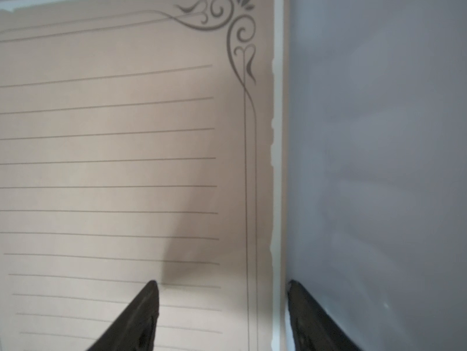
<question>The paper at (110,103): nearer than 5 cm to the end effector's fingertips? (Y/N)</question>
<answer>N</answer>
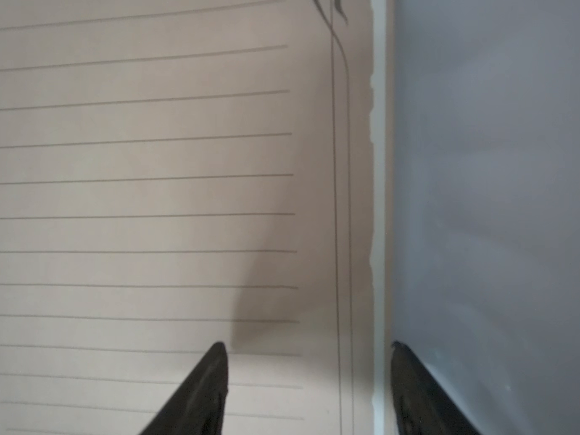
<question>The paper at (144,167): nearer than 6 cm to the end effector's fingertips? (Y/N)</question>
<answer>N</answer>
